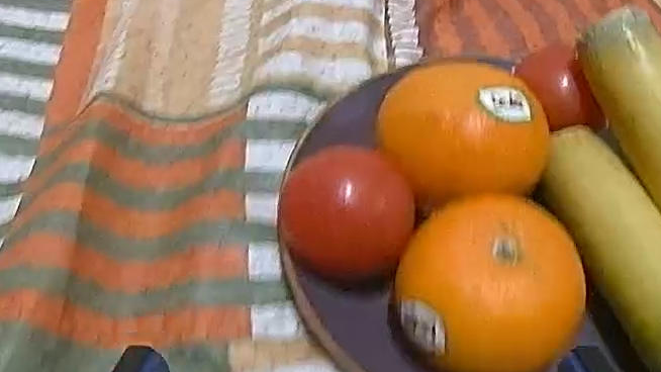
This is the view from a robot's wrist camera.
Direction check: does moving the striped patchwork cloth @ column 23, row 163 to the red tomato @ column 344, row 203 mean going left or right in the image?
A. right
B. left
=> A. right
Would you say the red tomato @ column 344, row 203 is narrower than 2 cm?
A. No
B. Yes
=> A. No
